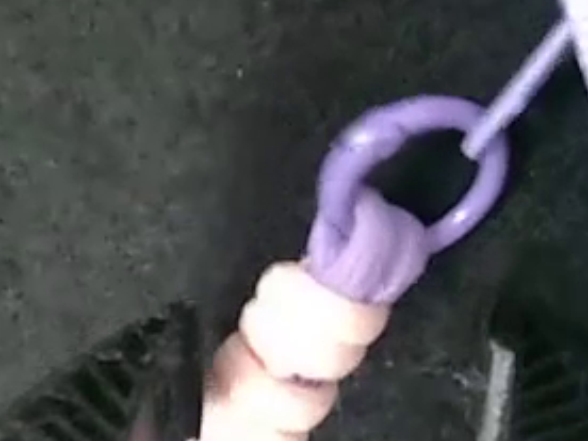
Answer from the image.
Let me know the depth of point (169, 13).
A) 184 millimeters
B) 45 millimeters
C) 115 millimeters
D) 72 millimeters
C)
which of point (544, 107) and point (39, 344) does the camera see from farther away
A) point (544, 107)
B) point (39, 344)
B)
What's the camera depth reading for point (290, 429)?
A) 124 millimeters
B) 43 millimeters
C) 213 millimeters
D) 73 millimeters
A)
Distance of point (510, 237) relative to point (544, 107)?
17 millimeters.
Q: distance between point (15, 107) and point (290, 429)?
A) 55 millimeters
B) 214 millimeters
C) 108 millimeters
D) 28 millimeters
A)
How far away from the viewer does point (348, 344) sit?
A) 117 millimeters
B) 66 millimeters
A)
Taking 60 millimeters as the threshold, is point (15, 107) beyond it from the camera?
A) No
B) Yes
B)
